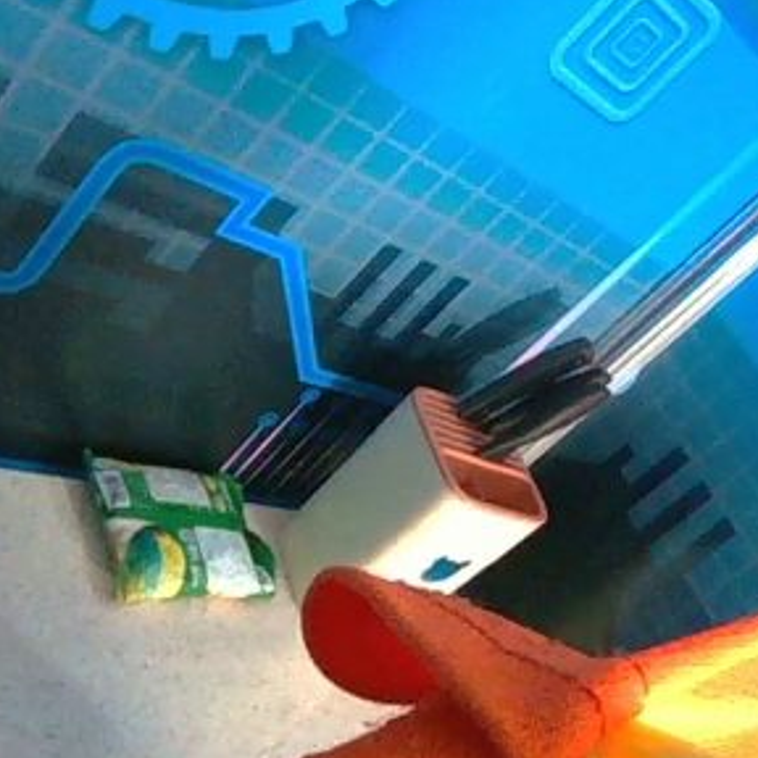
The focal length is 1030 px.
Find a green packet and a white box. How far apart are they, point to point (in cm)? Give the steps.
Green packet: pixel (175, 530), depth ≈ 81.8 cm
White box: pixel (451, 501), depth ≈ 82.4 cm
Difference across the image ≈ 22.2 cm
Depth difference = 82.4 − 81.8 = 0.6 cm
Straight-line distance = √(difference across the image² + depth difference²) = √(22.2² + 0.6²) = 22.2 cm
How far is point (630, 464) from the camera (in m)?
1.023
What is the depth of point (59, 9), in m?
0.550
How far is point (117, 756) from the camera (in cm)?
67.7
